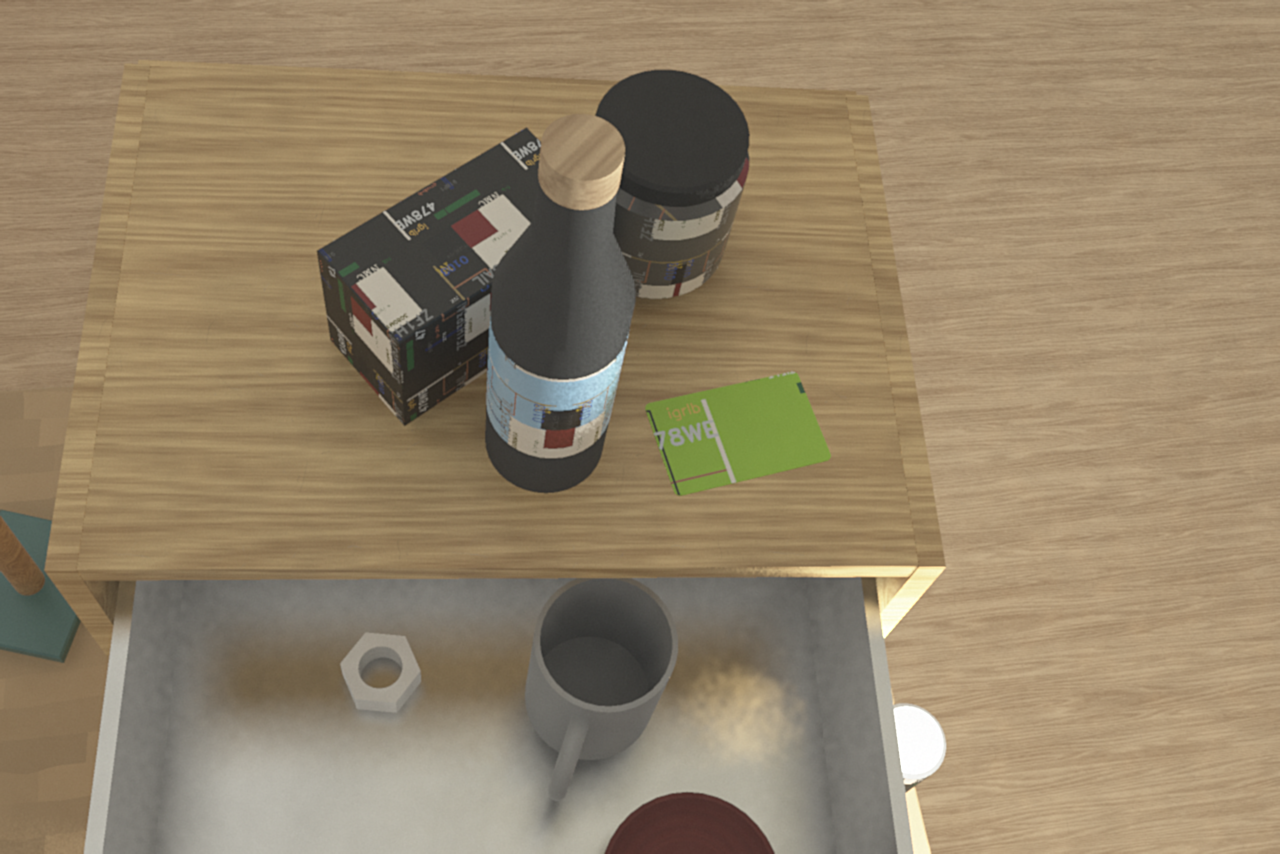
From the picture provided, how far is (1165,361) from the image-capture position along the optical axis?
2.607 metres

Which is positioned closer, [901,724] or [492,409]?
[492,409]

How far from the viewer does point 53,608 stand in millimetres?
1238

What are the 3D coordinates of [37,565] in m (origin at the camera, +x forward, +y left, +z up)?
(1.254, 0.557, -0.128)

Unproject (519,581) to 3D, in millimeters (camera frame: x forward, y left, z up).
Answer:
(810, 72, -92)

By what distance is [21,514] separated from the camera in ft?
4.185

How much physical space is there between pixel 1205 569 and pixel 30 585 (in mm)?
1958

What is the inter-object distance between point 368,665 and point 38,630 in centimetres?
59.8

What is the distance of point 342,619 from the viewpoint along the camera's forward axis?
30.95 inches

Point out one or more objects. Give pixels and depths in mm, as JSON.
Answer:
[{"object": "mug", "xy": [599, 667], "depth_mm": 787}, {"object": "bottle", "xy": [560, 316], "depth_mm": 538}]

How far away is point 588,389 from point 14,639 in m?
0.860

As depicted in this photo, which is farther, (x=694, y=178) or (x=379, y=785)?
(x=379, y=785)

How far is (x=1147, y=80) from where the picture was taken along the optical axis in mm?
2946

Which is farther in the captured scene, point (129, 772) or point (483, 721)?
point (483, 721)

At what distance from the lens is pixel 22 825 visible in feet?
3.818

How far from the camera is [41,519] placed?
1.275 meters

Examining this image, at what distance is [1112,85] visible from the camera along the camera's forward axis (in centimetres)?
292.7

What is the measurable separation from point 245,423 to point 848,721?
0.355 meters
